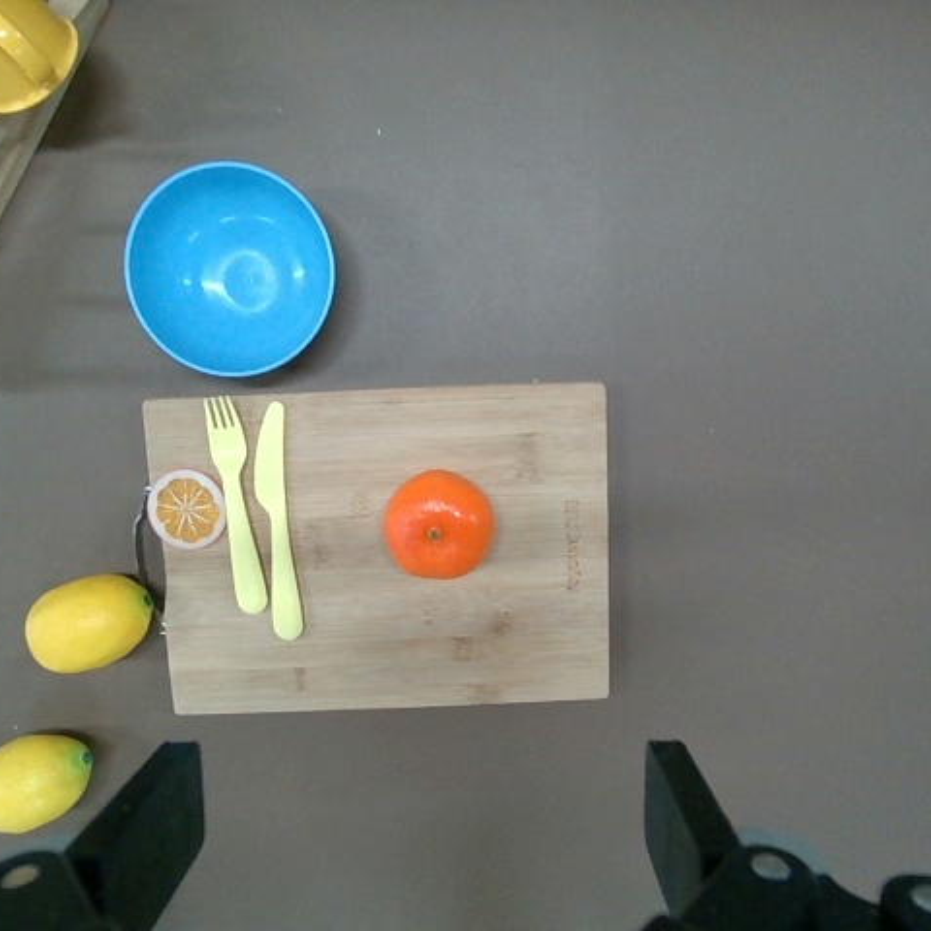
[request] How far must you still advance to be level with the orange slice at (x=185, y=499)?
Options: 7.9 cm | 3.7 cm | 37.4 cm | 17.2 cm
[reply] 37.4 cm
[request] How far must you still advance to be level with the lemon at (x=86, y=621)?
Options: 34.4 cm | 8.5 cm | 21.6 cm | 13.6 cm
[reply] 34.4 cm
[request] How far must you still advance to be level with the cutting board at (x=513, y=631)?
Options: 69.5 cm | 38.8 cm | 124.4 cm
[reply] 38.8 cm
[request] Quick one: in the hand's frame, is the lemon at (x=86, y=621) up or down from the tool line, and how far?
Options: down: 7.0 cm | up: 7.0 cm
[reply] down: 7.0 cm
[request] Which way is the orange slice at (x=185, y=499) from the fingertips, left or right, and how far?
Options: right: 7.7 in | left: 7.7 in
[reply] left: 7.7 in
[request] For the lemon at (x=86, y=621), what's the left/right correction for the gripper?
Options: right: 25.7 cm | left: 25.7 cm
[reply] left: 25.7 cm
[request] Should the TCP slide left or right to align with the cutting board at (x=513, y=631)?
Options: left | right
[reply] right
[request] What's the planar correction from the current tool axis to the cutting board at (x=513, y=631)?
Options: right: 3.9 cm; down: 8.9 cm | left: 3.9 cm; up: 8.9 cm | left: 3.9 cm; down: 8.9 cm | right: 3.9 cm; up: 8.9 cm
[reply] right: 3.9 cm; down: 8.9 cm
